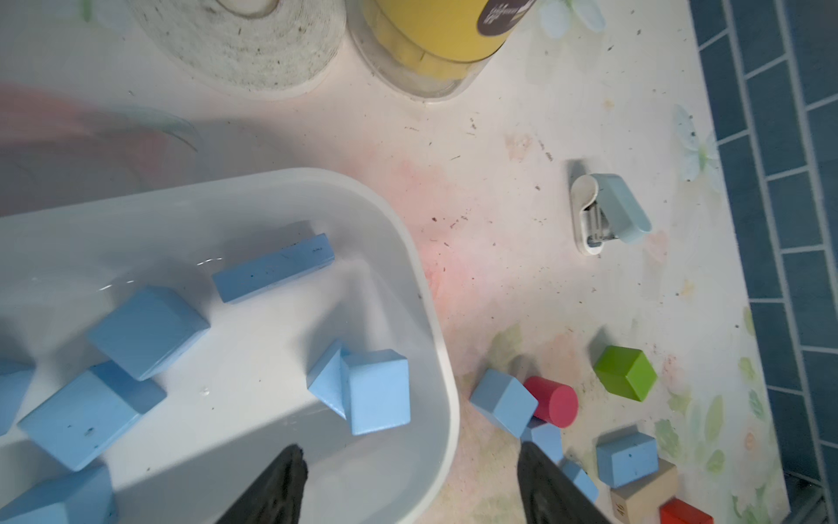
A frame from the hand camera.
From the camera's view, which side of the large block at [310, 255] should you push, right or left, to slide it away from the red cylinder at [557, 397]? Right
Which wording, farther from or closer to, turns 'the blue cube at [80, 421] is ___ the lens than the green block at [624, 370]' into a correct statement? Closer to
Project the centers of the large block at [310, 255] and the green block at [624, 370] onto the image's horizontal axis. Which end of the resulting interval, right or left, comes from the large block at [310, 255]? Left
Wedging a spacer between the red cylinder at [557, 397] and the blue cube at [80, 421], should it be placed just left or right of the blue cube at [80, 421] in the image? Right
